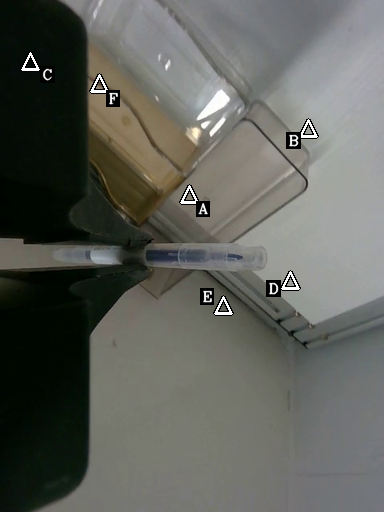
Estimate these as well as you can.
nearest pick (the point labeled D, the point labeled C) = point labeled C
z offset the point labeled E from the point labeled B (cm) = 19.0
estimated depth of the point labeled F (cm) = 30.8
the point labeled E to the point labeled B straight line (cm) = 27.2
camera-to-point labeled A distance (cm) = 35.7
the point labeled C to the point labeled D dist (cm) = 39.5
